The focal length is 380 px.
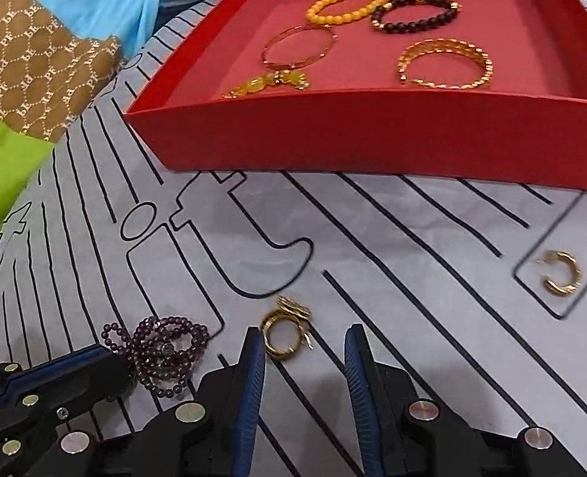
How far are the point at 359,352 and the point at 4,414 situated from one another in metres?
0.121

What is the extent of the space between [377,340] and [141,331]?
10.5 centimetres

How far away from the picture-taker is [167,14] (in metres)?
0.410

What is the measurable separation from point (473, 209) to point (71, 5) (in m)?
0.496

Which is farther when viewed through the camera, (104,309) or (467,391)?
(104,309)

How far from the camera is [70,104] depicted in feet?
1.105

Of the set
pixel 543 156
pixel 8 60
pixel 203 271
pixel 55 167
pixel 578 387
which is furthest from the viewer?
pixel 8 60

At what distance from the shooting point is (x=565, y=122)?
0.359 ft

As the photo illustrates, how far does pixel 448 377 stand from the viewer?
12.0 centimetres

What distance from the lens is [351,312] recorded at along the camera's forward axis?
144 mm

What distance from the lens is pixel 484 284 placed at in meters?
0.132

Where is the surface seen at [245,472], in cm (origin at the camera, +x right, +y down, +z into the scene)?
(-1.1, 5.0, 7.1)

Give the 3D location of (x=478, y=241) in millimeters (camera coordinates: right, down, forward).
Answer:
(74, 1, 141)

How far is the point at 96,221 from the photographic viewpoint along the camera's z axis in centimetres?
22.3

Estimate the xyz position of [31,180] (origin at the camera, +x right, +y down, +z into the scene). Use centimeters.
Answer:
(-23.8, -5.3, 28.7)

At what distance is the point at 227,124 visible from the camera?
170 mm

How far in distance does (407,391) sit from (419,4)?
28.6 centimetres

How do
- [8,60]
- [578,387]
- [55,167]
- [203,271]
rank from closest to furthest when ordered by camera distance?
[578,387]
[203,271]
[55,167]
[8,60]

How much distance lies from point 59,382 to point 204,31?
0.227m

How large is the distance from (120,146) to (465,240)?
0.784 feet

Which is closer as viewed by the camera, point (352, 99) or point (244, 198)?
point (352, 99)

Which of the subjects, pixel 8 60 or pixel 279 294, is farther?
pixel 8 60

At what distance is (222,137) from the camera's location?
0.587 ft
